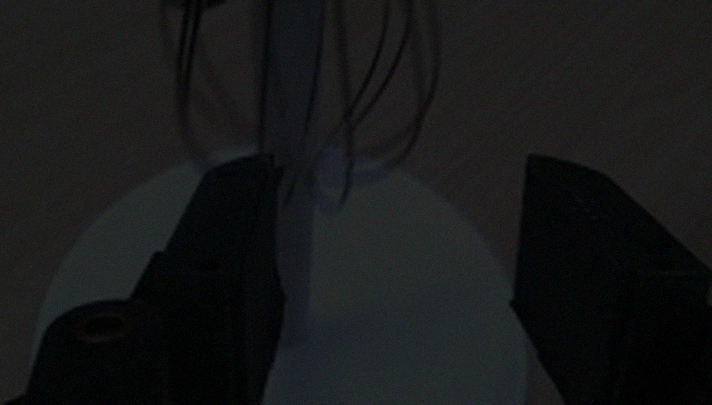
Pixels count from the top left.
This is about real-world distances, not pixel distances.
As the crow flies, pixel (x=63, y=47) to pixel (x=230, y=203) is 0.37 meters.
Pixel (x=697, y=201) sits 0.38 meters from the camera.
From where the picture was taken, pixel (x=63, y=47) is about 0.42 meters away.
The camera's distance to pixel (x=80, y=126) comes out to 0.38 meters.
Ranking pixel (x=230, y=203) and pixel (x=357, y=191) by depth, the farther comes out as pixel (x=357, y=191).
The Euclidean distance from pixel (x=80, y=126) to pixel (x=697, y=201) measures 0.33 meters.
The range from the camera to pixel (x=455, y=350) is 0.30 meters.
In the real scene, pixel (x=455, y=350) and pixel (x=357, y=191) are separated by 0.10 meters, point to point.
